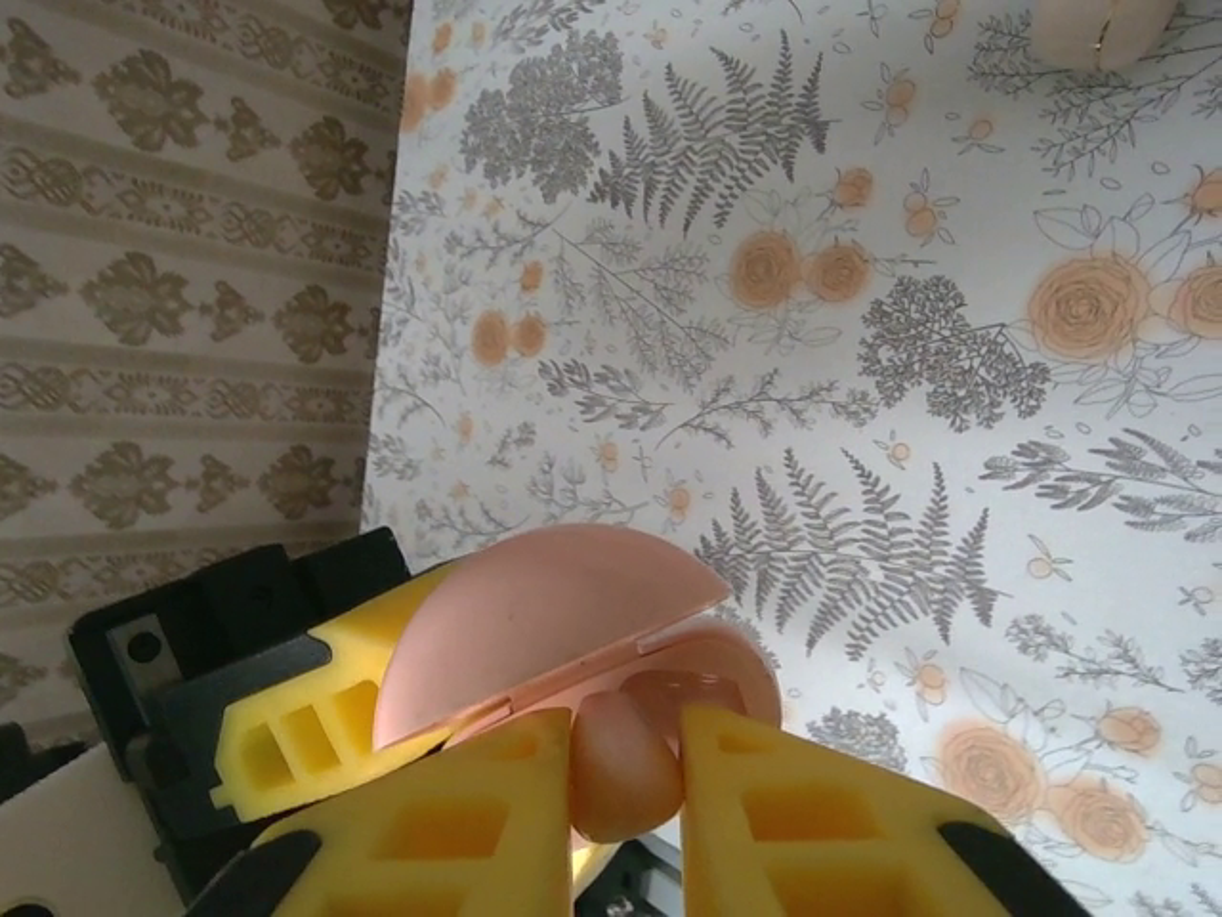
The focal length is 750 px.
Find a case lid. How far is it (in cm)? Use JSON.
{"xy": [545, 610], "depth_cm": 8.3}
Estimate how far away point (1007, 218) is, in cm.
30.7
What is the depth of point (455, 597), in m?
0.088
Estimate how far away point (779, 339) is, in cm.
37.6
